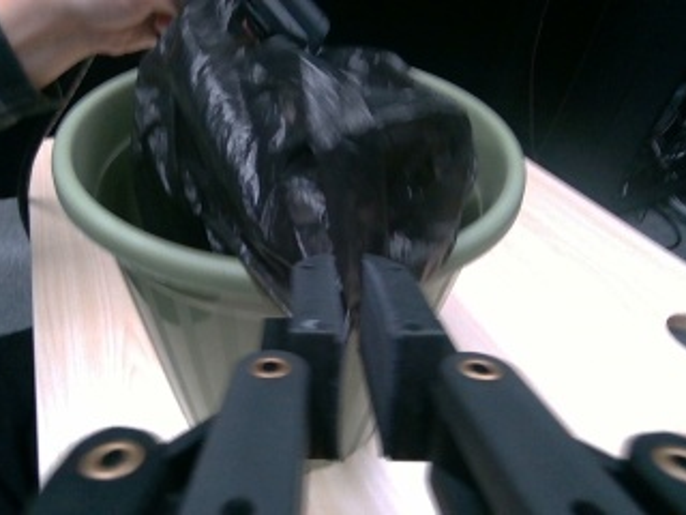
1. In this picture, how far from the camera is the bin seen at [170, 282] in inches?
It's roughly 6.1 inches from the lens.
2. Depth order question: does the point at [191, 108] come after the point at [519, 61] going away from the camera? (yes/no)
No.
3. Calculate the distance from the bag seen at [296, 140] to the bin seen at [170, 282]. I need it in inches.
Straight line: 2.7 inches.
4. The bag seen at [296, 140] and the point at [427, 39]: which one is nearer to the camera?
The bag seen at [296, 140] is closer to the camera.
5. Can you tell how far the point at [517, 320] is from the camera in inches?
I'd say 16.5 inches.
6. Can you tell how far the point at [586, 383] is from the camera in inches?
Maybe 14.9 inches.
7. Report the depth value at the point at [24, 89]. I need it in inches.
Approximately 12.6 inches.
